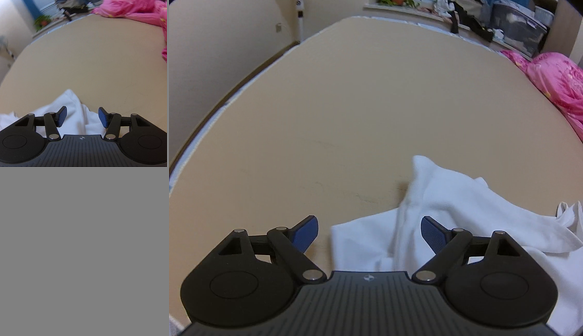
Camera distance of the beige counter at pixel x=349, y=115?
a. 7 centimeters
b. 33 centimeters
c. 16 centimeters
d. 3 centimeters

b.

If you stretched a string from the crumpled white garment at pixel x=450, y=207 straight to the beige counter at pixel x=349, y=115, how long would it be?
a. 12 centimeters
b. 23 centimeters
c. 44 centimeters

b.

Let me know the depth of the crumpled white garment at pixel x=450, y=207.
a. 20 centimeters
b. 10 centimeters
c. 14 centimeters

a.

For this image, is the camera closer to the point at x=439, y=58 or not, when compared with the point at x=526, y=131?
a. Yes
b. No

b.

